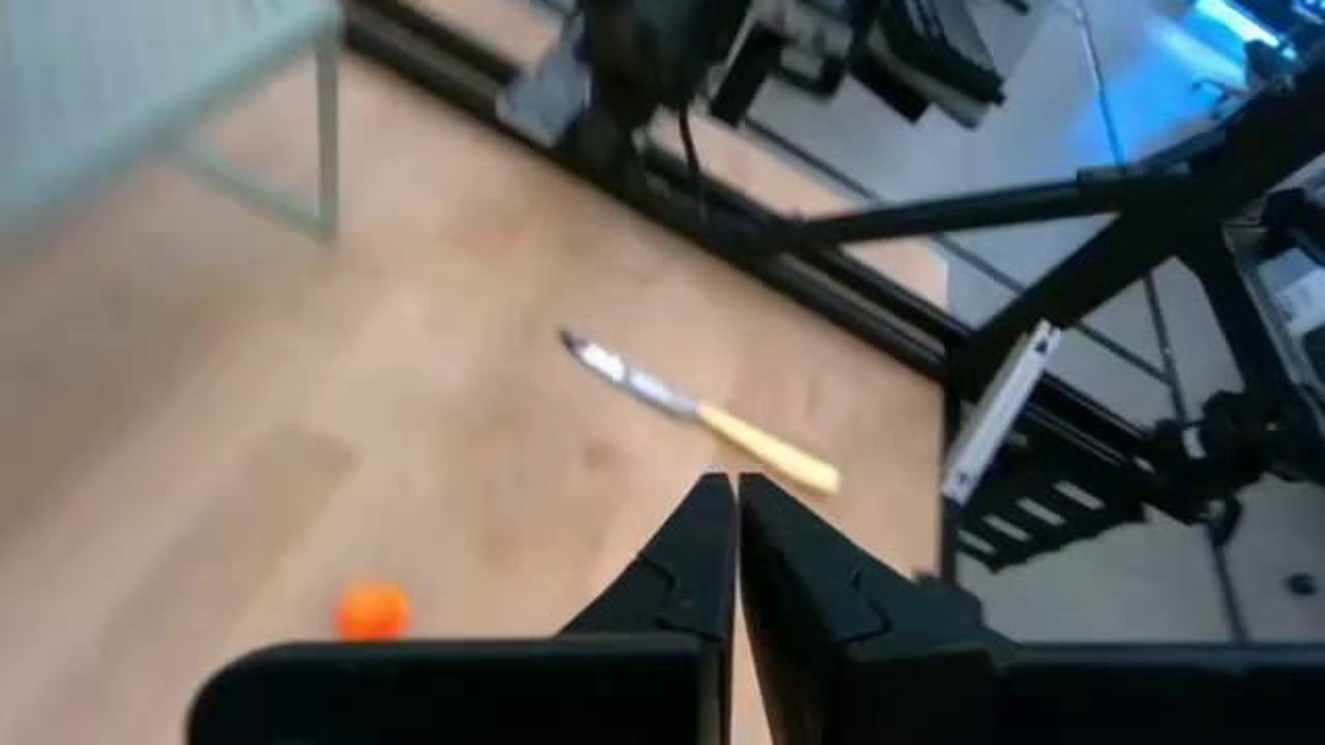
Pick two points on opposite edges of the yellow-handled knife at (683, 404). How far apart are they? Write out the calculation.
Real span ≈ 21.7 cm
Edges: (561, 340), (839, 487)
Apparent span = √((839 − 561)² + (487 − 340)²) = 314 px
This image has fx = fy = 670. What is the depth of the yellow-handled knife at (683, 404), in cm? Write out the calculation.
Depth = focal length × real span / apparent span = 670 × 21.7 / 314 = 46.3 cm
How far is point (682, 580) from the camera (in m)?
0.069
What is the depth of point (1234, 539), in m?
2.162
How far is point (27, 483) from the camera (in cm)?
29.3
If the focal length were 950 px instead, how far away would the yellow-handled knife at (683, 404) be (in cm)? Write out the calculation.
Depth = focal length × real span / apparent span = 950 × 21.7 / 314 = 65.7 cm
